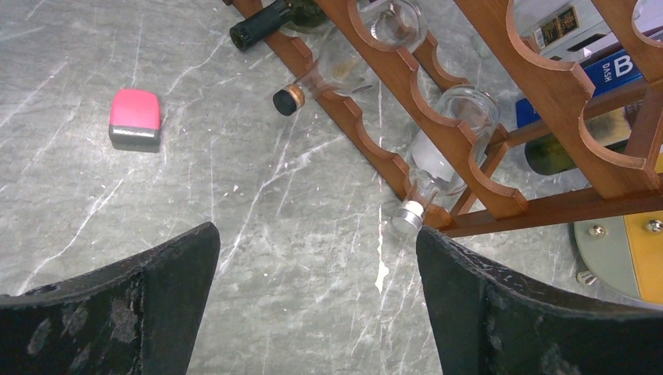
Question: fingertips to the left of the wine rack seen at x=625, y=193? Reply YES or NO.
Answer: YES

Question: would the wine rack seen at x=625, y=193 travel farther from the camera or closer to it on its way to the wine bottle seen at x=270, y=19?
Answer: Farther

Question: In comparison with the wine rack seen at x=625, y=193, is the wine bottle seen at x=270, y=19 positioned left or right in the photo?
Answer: Left

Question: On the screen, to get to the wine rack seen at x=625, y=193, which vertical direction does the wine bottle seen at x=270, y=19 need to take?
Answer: Down

